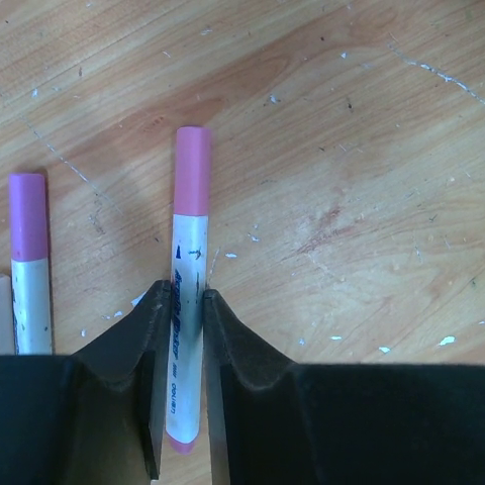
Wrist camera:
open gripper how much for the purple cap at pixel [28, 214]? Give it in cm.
1.3 centimeters
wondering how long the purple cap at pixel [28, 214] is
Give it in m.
0.031 meters
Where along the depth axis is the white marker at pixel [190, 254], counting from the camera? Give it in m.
0.138 meters
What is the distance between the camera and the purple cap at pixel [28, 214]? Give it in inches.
5.3 inches
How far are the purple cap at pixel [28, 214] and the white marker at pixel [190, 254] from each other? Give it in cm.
5.7 centimeters
